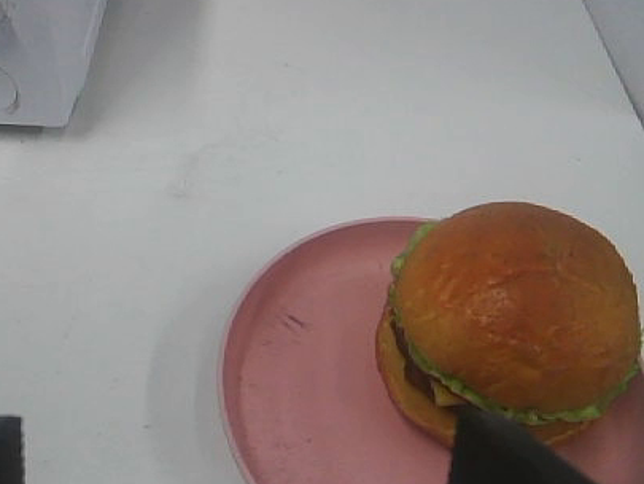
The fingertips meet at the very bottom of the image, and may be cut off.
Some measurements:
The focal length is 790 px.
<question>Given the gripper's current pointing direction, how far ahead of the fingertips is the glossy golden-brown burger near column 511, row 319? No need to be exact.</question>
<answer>186 mm.</answer>
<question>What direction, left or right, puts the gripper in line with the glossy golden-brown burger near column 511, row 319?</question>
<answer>Right.</answer>
